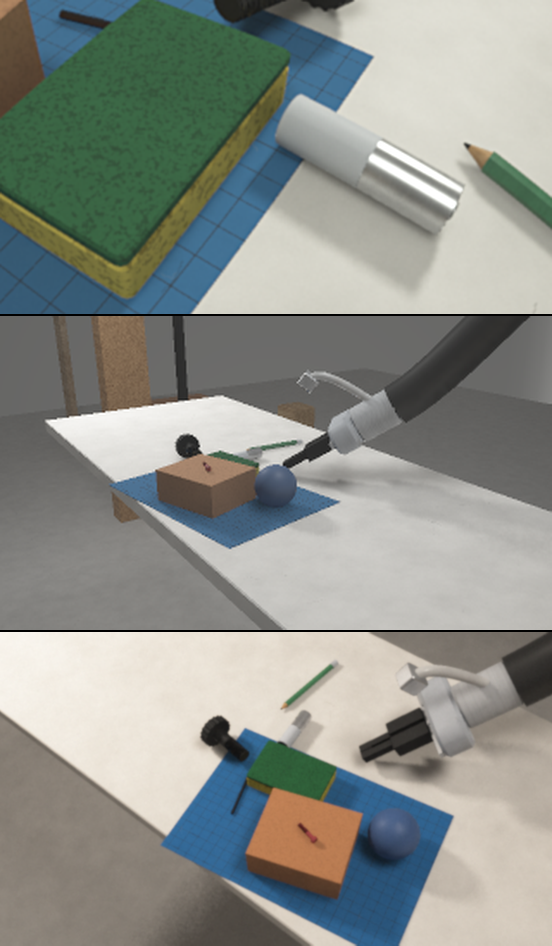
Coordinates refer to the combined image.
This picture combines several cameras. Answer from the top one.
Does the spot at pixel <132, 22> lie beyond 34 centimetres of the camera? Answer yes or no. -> No
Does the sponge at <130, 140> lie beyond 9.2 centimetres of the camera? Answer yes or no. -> Yes
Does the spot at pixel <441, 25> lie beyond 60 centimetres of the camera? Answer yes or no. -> No
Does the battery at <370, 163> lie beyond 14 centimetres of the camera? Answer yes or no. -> Yes
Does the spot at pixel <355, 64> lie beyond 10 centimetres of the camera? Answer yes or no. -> Yes
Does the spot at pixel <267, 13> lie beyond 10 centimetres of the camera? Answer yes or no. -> Yes
